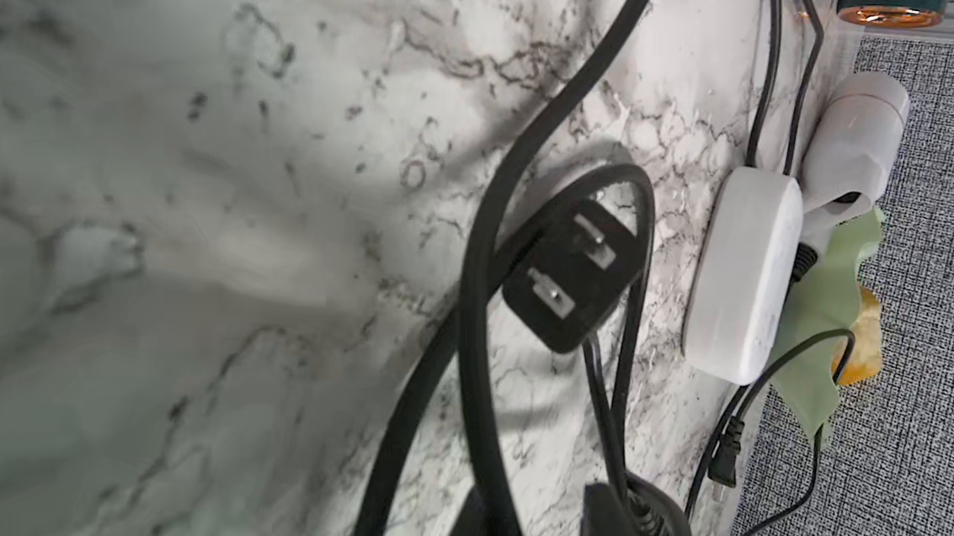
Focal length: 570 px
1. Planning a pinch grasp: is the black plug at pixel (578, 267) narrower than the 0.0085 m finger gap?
no
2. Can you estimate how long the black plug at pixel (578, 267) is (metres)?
0.027 m
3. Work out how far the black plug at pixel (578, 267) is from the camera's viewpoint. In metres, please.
0.113 m
